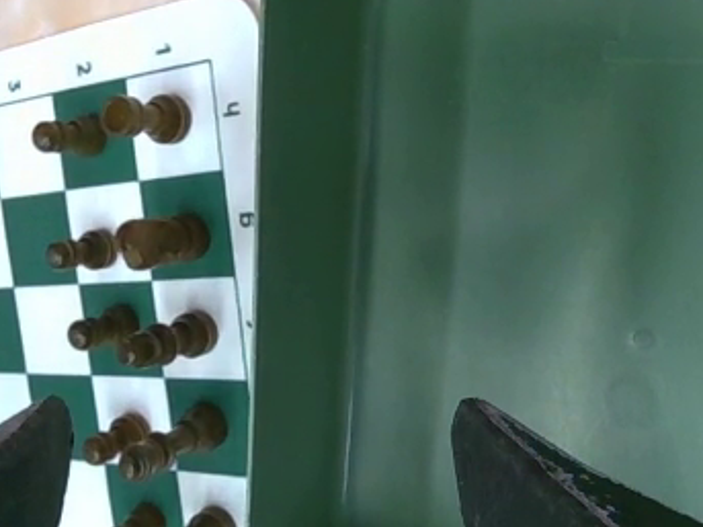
Measure how far pixel (425,3) and pixel (535,329) are from each other. Give it in inches.
Answer:
4.0 inches.
Pixel (85,431) farther than pixel (425,3) by? Give it in inches.
Answer:
3.1 inches.
What distance separates pixel (214,167) from the camera? Give it in inches.
Answer:
10.9 inches.
So how far away from us is pixel (556,292) in this picture? Give it in inches.
Answer:
9.3 inches.
depth check: pixel (535,329) vs pixel (111,160), which is farther
Answer:
Pixel (111,160).
